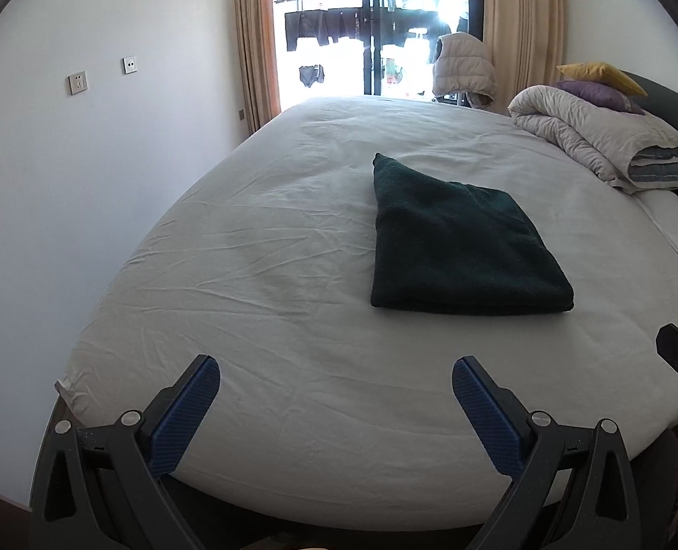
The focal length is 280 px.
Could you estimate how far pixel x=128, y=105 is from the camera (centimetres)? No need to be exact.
Around 81 cm.
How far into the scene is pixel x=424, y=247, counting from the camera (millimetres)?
Around 292 mm.
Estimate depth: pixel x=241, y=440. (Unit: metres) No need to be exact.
Around 0.16 m.
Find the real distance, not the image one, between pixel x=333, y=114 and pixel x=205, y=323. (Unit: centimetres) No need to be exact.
Around 85 cm.
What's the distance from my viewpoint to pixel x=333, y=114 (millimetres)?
Around 837 mm.
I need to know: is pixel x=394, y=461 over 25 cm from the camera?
No.
